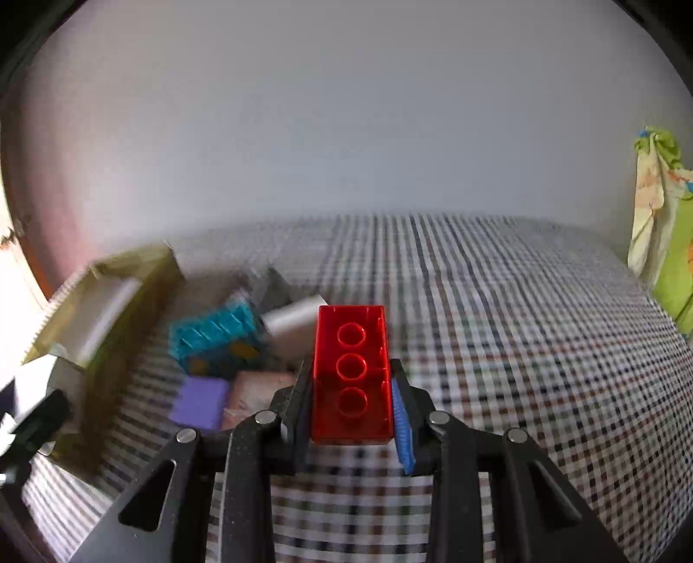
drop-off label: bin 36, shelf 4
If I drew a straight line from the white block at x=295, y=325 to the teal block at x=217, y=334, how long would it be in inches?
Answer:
The distance separating the white block at x=295, y=325 and the teal block at x=217, y=334 is roughly 2.2 inches.
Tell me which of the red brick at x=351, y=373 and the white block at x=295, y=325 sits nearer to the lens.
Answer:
From the camera's viewpoint, the closer of the red brick at x=351, y=373 and the white block at x=295, y=325 is the red brick.
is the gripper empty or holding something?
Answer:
Holding something
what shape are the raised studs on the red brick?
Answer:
The studs are round.
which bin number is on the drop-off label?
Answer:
The label says bin 36.
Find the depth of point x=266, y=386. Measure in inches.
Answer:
The z-distance from the camera to point x=266, y=386 is 6.1 inches.
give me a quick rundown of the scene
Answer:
A black gripper has a red studded brick between its fingers, above a surface covered in checked cloth. Behind it to the left is a small pile of blocks including teal, purple and white ones, next to an open box. There's a plain pale wall at the back and a colourful green and yellow cloth on the right.
